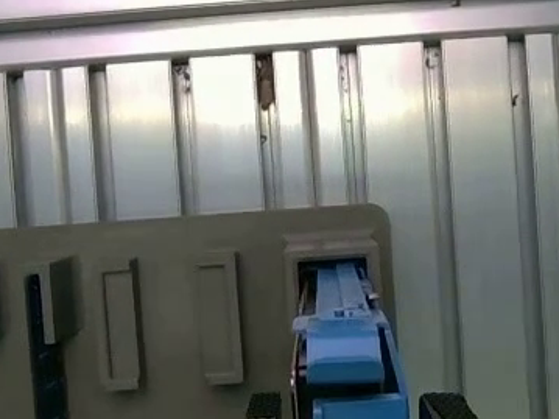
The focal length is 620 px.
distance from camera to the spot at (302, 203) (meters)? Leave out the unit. 0.295
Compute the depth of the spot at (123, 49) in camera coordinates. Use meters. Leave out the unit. 0.296
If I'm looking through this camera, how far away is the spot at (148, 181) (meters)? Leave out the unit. 0.300
